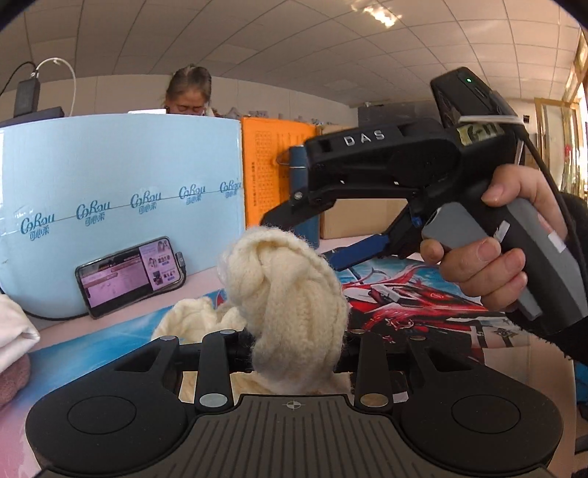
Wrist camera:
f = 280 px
can see the person:
True.
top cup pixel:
No top cup in this image.
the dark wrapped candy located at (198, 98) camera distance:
Not in view.
straight-line distance the spot at pixel (89, 246) to the spot at pixel (148, 51):
3.62 metres.
